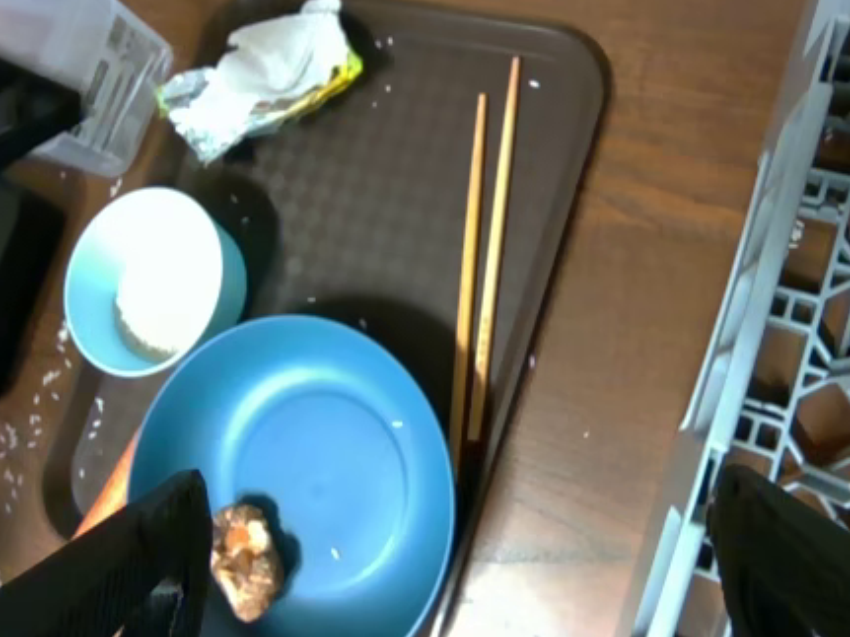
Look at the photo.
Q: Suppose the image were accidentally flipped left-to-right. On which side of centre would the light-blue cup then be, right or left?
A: right
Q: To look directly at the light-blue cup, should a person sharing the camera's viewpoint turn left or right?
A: left
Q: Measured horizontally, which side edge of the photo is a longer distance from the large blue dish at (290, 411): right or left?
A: right
